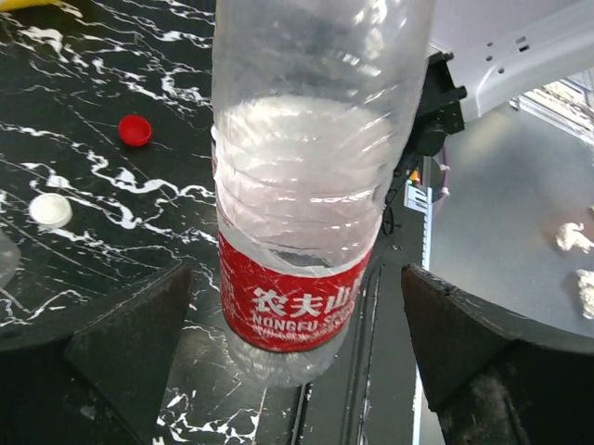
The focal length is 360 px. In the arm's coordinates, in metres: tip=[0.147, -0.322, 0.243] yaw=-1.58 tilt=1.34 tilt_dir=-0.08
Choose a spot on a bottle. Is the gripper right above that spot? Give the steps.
Bottle: pixel (318, 79)
Spot straight below the gripper: (293, 272)
Offset right in the image ≈ -0.019 m, after correcting for the viewing angle (in raw pixels, the point is right of the landing spot)
Offset up in the image ≈ 0.024 m
Image right, in the arm's axes = (cos(yaw), sin(yaw)) = (cos(-1.58), sin(-1.58)) = (-0.009, -1.000)
Image up, in the arm's axes = (-sin(yaw), cos(yaw)) = (1.000, -0.009)
Move = offset right × image right + offset up × image up = -0.019 × (-0.009, -1.000) + 0.024 × (1.000, -0.009) = (0.024, 0.019) m
Goal = tip + move = (0.147, -0.322) + (0.024, 0.019) = (0.171, -0.303) m
Length of the move = √(0.024² + 0.019²) = 0.031 m
Lined up (within 0.02 m)? 0.031 ≥ 0.02, so no
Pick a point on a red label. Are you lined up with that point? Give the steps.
Red label: pixel (281, 312)
Spot straight below the gripper: (293, 272)
Offset right in the image ≈ -0.007 m
Offset up in the image ≈ -0.018 m
Image right, in the arm's axes = (cos(yaw), sin(yaw)) = (cos(-1.58), sin(-1.58)) = (-0.009, -1.000)
Image up, in the arm's axes = (-sin(yaw), cos(yaw)) = (1.000, -0.009)
Move = offset right × image right + offset up × image up = -0.007 × (-0.009, -1.000) + (-0.018) × (1.000, -0.009) = (-0.018, 0.007) m
Goal = tip + move = (0.147, -0.322) + (-0.018, 0.007) = (0.129, -0.315) m
Length of the move = √((-0.018)² + 0.007²) = 0.019 m
Lined up (within 0.02 m)? 0.019 < 0.02, so yes
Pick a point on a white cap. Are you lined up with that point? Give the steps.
White cap: pixel (50, 209)
Spot straight below the gripper: (293, 272)
Offset right in the image ≈ -0.169 m
Offset up in the image ≈ 0.109 m
Image right, in the arm's axes = (cos(yaw), sin(yaw)) = (cos(-1.58), sin(-1.58)) = (-0.009, -1.000)
Image up, in the arm's axes = (-sin(yaw), cos(yaw)) = (1.000, -0.009)
Move = offset right × image right + offset up × image up = -0.169 × (-0.009, -1.000) + 0.109 × (1.000, -0.009) = (0.111, 0.168) m
Goal = tip + move = (0.147, -0.322) + (0.111, 0.168) = (0.258, -0.154) m
Length of the move = √(0.111² + 0.168²) = 0.201 m
Lined up (within 0.02 m)? 0.201 ≥ 0.02, so no
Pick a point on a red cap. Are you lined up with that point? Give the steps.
Red cap: pixel (135, 130)
Spot straight below the gripper: (293, 272)
Offset right in the image ≈ -0.117 m
Offset up in the image ≈ 0.217 m
Image right, in the arm's axes = (cos(yaw), sin(yaw)) = (cos(-1.58), sin(-1.58)) = (-0.009, -1.000)
Image up, in the arm's axes = (-sin(yaw), cos(yaw)) = (1.000, -0.009)
Move = offset right × image right + offset up × image up = -0.117 × (-0.009, -1.000) + 0.217 × (1.000, -0.009) = (0.218, 0.115) m
Goal = tip + move = (0.147, -0.322) + (0.218, 0.115) = (0.365, -0.207) m
Length of the move = √(0.218² + 0.115²) = 0.246 m
Lined up (within 0.02 m)? 0.246 ≥ 0.02, so no
